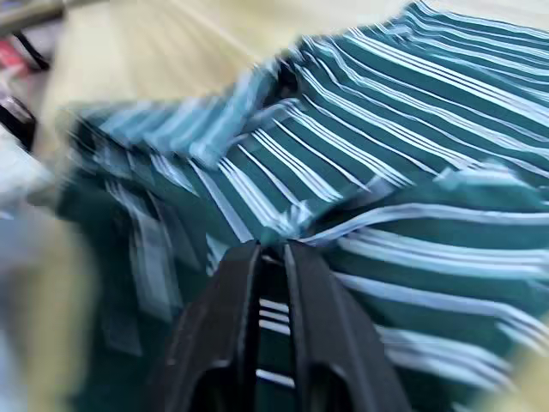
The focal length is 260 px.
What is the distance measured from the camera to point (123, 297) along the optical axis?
12.6 centimetres

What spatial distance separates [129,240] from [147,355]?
0.063 metres

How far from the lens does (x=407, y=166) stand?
5.94 inches

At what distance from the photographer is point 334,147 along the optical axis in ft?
0.564

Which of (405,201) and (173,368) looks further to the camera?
(405,201)

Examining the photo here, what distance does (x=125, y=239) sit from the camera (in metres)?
0.142

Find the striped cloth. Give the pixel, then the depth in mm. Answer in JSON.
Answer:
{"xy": [412, 112], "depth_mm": 182}

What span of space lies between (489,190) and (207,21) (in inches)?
17.22

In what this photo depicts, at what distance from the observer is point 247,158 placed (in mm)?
179

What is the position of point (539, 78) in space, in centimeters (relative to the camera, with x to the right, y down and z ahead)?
(19.1, -10.4, 18.2)

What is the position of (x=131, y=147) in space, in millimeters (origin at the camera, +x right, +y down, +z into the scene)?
(-102, -54, 186)

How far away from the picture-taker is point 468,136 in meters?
0.160

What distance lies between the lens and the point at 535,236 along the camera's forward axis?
108mm

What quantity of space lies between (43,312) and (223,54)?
29.8 centimetres

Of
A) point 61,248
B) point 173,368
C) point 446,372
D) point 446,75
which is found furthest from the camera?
point 446,75

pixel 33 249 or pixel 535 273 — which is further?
pixel 33 249

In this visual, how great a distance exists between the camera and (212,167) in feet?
0.550

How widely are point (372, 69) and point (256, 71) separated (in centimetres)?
9.9
